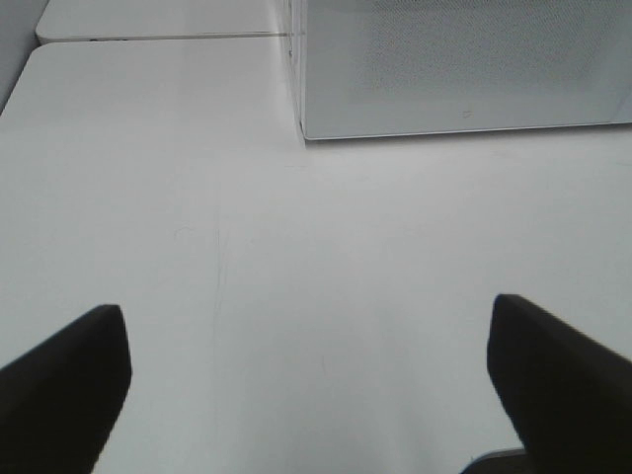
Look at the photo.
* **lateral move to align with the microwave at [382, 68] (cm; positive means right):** 7.0
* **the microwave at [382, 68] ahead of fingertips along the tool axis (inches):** 14.7
